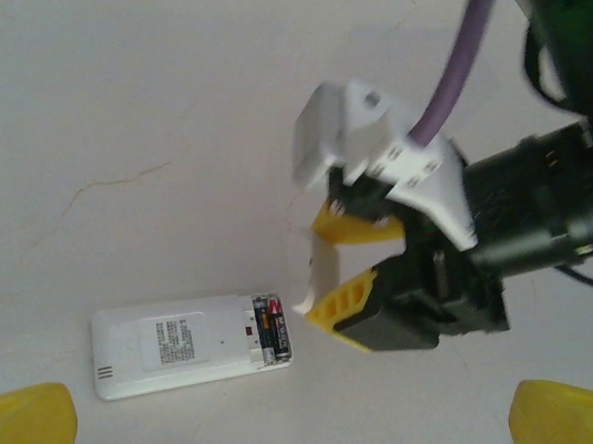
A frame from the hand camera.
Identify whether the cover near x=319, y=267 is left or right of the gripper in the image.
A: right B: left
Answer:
A
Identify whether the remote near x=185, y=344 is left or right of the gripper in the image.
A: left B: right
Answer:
A
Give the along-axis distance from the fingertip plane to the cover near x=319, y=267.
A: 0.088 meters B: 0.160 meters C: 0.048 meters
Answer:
B
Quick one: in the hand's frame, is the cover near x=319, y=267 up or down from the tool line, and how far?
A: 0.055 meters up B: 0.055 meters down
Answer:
B
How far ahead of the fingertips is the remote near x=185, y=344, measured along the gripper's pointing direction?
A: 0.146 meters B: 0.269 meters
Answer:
A
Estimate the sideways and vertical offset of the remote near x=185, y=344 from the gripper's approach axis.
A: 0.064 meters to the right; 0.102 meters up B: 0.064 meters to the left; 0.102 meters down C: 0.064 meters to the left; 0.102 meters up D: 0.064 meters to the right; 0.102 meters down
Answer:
B
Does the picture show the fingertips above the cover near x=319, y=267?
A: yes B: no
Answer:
B
